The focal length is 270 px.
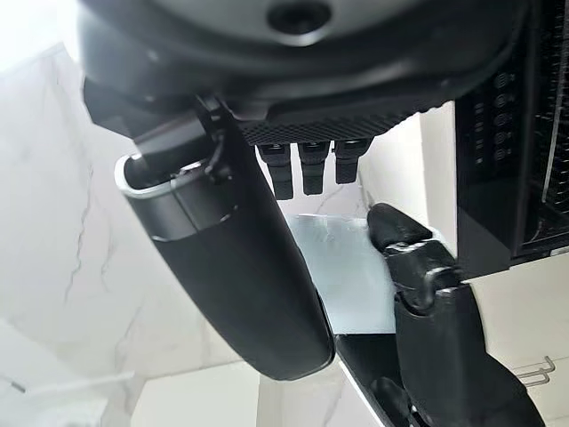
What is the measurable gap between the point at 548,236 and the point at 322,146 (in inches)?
19.14

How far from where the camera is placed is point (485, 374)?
13.6 cm

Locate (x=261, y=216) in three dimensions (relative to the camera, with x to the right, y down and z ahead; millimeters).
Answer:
(-6, -1, 67)

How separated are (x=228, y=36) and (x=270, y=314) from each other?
6.4cm

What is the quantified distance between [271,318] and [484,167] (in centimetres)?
40.7

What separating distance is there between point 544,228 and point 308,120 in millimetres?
526

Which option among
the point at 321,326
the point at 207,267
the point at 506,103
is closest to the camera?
the point at 207,267

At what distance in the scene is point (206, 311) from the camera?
0.242ft

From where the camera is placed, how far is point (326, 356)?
0.306 feet

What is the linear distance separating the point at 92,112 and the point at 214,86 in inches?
0.99

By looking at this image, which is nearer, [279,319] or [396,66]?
[396,66]

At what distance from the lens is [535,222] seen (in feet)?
1.329

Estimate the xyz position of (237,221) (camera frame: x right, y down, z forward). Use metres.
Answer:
(-0.011, 0.000, 0.062)

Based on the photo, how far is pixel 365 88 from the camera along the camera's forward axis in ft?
0.167

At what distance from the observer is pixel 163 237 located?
0.061 meters

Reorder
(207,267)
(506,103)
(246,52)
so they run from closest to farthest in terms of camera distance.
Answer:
(246,52), (207,267), (506,103)

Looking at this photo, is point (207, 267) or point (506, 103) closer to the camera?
point (207, 267)

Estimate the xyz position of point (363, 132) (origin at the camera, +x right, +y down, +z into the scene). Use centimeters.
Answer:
(2.4, -2.8, 8.3)

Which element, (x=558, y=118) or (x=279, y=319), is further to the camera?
(x=558, y=118)

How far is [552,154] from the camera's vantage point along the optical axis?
355mm

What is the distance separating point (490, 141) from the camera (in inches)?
13.58

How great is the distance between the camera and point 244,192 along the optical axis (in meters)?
0.062

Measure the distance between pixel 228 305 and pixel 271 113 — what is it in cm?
4.9
